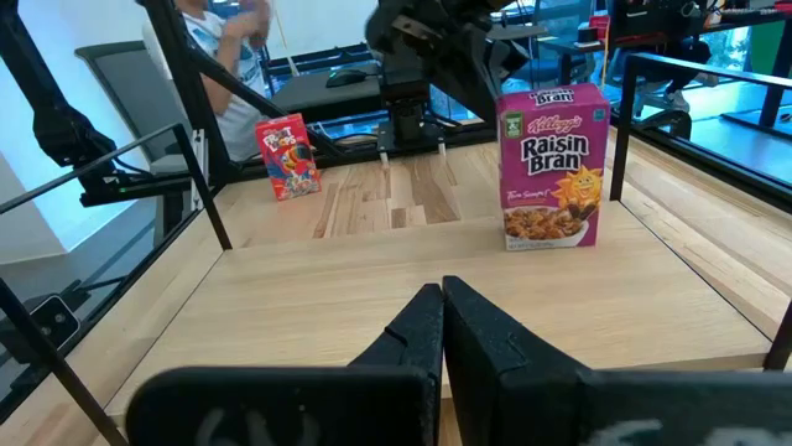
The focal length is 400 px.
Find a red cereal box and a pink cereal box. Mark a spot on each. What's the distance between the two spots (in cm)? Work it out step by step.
Red cereal box: at (281, 134), depth ≈ 60.8 cm
Pink cereal box: at (553, 119), depth ≈ 28.3 cm
Offset in the image plane ≈ 29.7 cm
Depth offset = 60.8 − 28.3 = 32.5 cm
Total distance = √(offset in the image plane² + depth offset²) = √(29.7² + 32.5²) = 44.0 cm
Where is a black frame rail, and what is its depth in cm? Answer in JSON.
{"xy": [641, 62], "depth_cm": 32.2}
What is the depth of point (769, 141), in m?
2.624
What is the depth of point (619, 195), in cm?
39.3
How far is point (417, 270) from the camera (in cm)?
34.0
